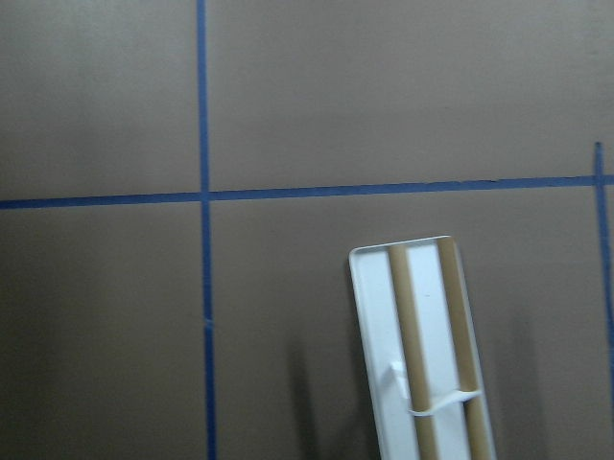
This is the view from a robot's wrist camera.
Measured from the camera, the spot at (346,380) is 45.4 centimeters away.
The camera sees the spot at (436,85) at a depth of 46.5 centimeters.
From the lens, the spot at (50,389) is about 48.2 centimeters away.
From the spot at (436,85) to the spot at (69,321) it is 46.6 centimeters.
The distance from the camera to the spot at (79,248) is 49.0 centimeters.
The spot at (507,372) is at a depth of 43.9 centimeters.
